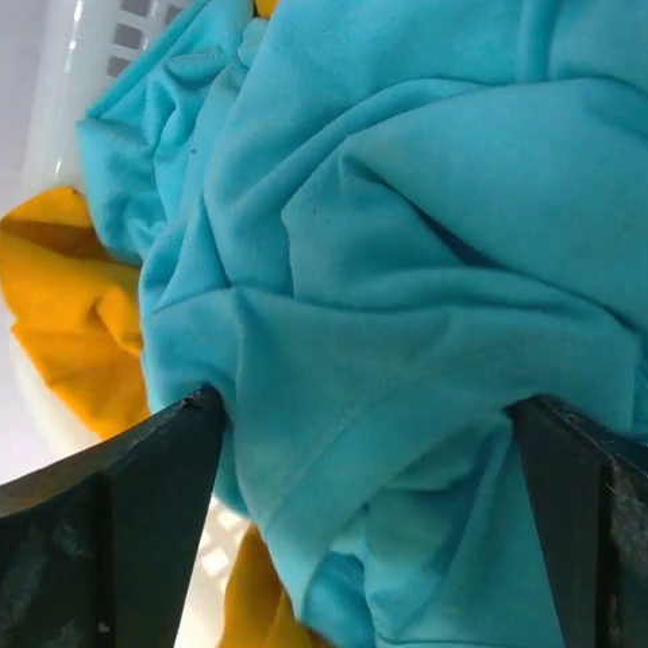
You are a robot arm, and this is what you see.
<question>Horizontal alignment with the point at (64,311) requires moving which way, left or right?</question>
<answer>Left.</answer>
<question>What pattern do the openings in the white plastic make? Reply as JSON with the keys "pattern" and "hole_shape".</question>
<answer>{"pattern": "grid", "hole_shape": "roughly square"}</answer>
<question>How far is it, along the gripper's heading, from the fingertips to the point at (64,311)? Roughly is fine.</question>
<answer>49 mm.</answer>
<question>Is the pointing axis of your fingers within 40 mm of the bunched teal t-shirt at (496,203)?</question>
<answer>No.</answer>
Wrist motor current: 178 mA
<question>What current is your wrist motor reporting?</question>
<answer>178 mA</answer>
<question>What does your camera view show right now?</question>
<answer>Two dark gripper fingers are at a crumpled teal cloth, which lies with some mustard-yellow fabric in a white plastic basket.</answer>
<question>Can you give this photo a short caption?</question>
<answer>Gripper reaching into a laundry basket</answer>
